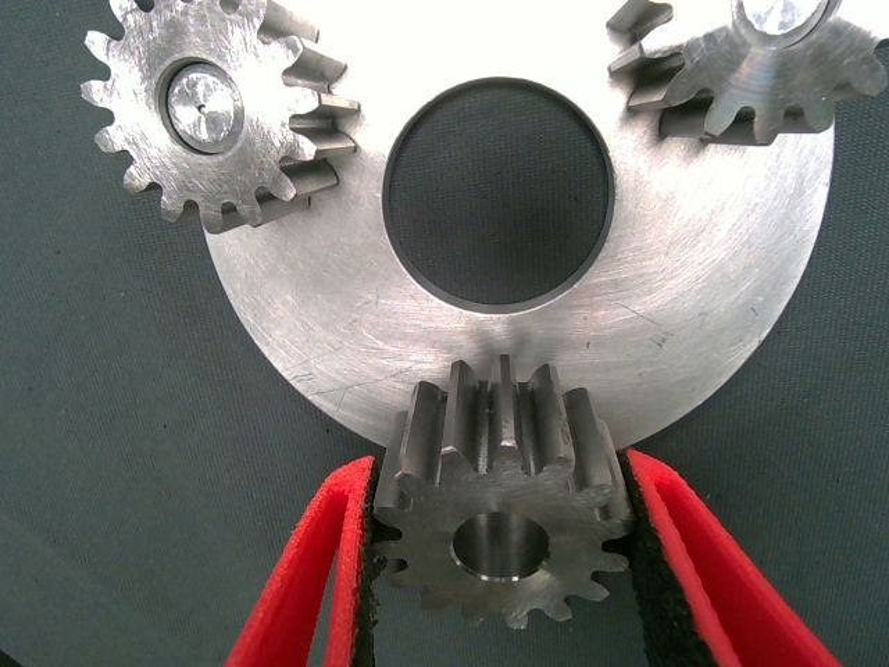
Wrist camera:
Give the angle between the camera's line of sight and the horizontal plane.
roughly 69 degrees

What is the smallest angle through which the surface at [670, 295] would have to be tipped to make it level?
roughly 1 degree

